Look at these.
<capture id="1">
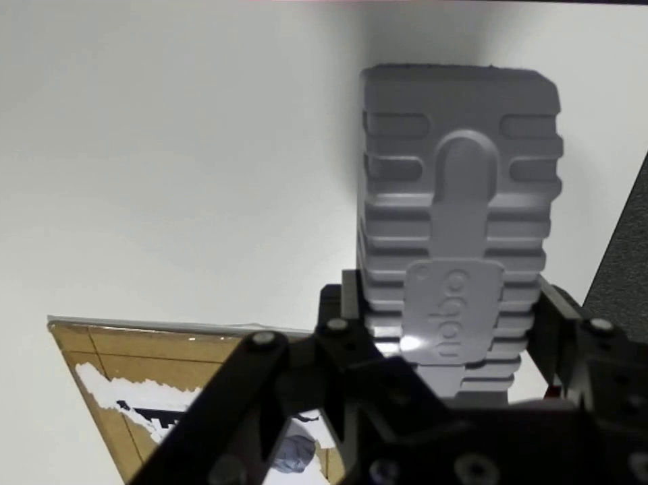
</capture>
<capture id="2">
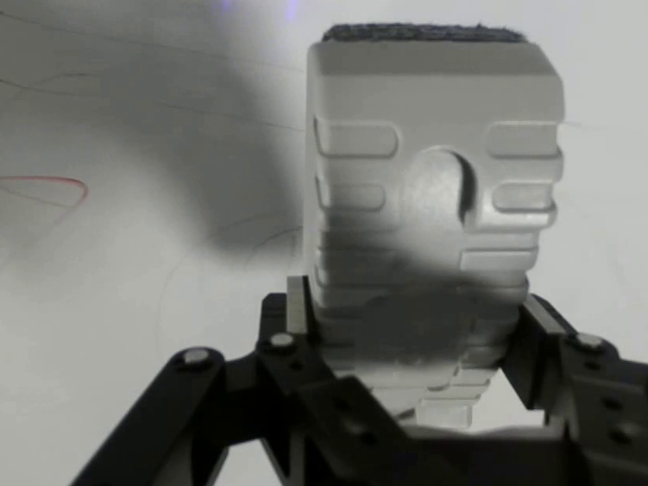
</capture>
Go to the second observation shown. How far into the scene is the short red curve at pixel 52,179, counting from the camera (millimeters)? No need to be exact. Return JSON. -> {"value_mm": 312}
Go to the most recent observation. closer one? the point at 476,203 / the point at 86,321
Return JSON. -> {"value": "point at 476,203"}
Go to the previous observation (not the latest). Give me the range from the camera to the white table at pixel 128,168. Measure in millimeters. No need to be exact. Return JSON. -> {"value_mm": 244}
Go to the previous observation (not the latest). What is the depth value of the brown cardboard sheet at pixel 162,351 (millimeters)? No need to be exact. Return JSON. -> {"value_mm": 314}
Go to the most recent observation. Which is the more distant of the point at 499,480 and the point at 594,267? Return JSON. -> {"value": "point at 594,267"}
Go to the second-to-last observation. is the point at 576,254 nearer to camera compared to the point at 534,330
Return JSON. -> {"value": false}
